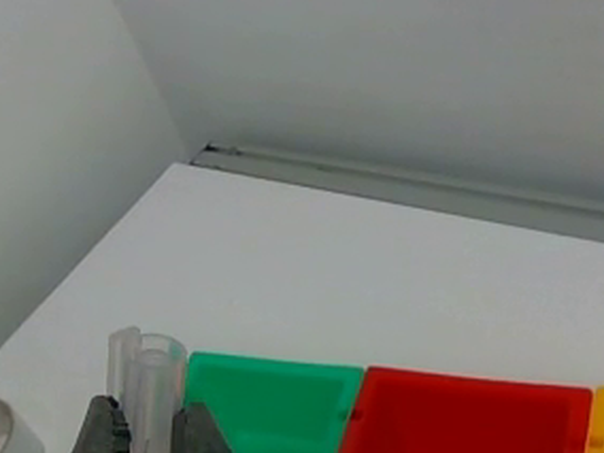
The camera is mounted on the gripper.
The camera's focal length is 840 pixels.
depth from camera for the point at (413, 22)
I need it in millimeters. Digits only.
686

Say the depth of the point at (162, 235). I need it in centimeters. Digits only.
78.8

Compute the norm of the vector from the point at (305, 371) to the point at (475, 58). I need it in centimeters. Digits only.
30.2

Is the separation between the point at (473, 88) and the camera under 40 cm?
nope

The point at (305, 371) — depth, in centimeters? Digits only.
50.9

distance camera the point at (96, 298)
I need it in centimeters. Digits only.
74.5

